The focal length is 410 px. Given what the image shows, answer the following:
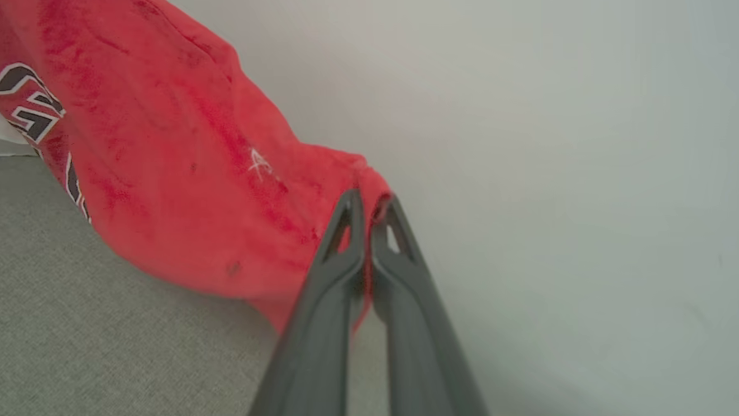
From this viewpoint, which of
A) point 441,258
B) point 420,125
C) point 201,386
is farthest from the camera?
point 441,258

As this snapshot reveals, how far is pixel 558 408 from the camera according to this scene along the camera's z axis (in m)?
0.48

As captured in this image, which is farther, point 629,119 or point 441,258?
point 441,258

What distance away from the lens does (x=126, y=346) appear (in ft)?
0.79

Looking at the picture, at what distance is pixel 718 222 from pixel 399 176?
0.805 feet

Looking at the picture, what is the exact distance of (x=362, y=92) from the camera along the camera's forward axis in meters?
0.35

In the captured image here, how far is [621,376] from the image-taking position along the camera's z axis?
1.343 ft

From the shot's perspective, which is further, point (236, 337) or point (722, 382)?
point (722, 382)

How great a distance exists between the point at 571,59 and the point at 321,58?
20.0 centimetres

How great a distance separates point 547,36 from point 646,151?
105 millimetres

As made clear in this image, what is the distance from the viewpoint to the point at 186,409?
0.23m

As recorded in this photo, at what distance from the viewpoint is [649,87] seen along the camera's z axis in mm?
250

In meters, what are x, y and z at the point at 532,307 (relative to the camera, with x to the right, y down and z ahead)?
(0.162, 0.098, 0.410)

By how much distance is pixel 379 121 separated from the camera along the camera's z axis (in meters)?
0.36

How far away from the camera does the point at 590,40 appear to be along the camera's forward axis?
9.79 inches

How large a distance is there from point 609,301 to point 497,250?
0.10 m

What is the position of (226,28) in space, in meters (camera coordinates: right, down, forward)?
(-0.140, -0.175, 0.377)
